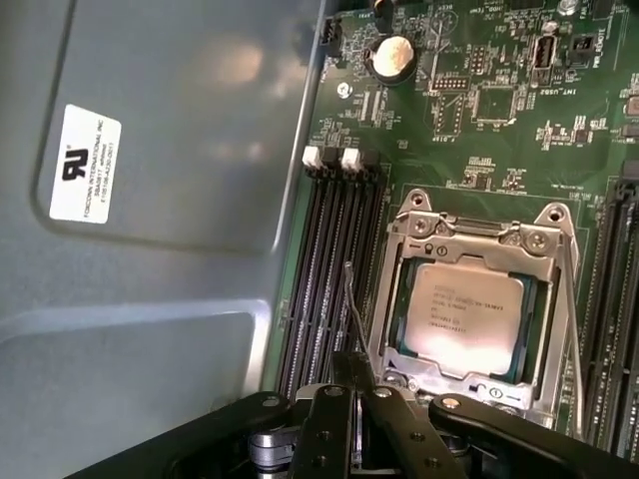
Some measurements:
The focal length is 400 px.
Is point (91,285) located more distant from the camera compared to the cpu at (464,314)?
Nope.

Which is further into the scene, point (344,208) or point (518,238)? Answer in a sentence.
In terms of distance to the camera, between point (344,208) and point (518,238) the larger belongs to point (344,208).

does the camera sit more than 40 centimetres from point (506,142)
Nope.

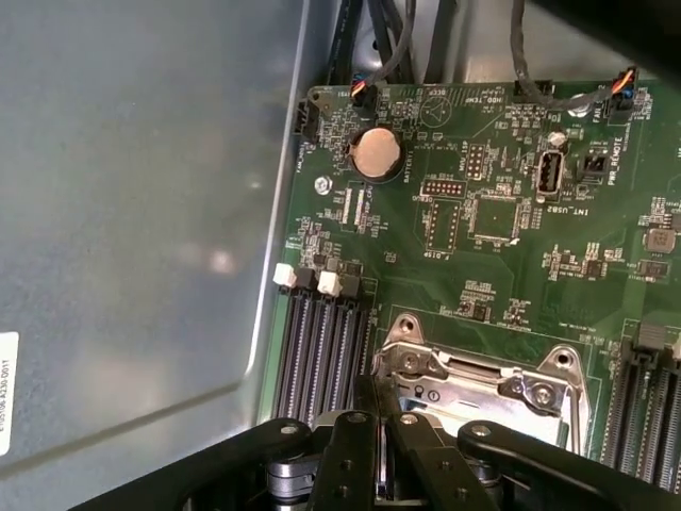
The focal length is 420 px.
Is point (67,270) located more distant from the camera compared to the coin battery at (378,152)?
Nope.

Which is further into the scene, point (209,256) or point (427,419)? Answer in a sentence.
In terms of distance to the camera, between point (209,256) and point (427,419) the larger belongs to point (209,256).

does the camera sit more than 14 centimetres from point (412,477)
Nope.

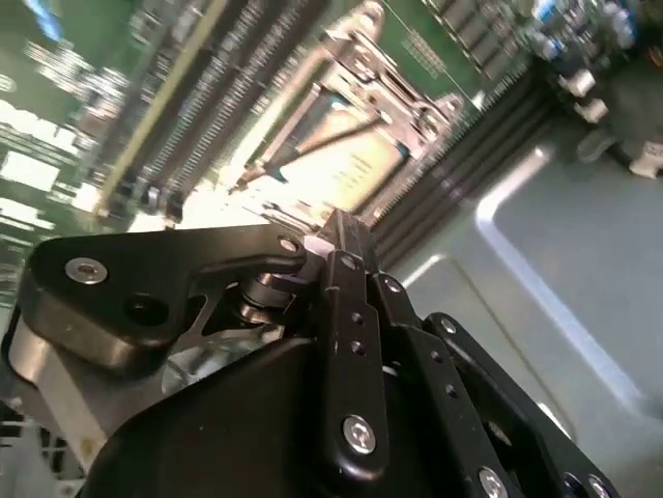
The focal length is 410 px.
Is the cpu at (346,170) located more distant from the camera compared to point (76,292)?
Yep.

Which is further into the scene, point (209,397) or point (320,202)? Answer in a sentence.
In terms of distance to the camera, between point (209,397) and point (320,202) the larger belongs to point (320,202).

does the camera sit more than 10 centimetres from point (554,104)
Yep.

